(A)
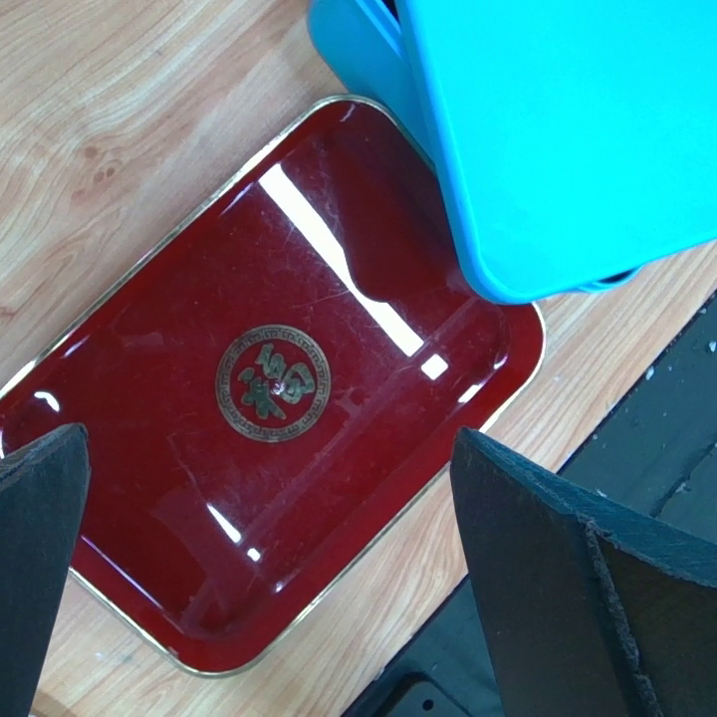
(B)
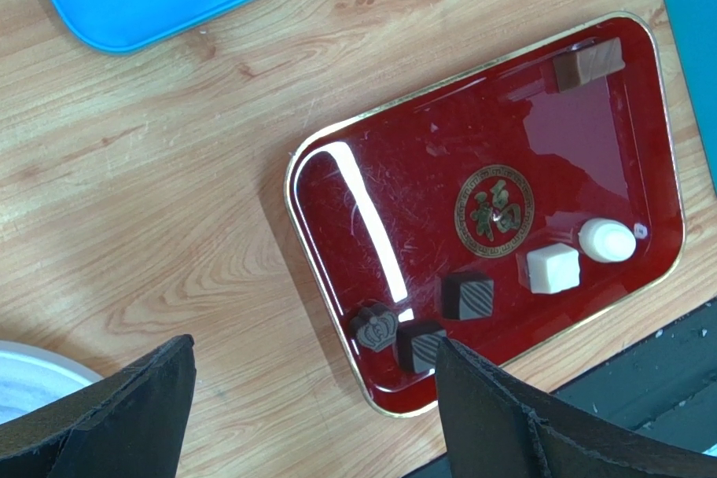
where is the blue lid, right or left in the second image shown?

left

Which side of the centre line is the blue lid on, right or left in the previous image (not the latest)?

right

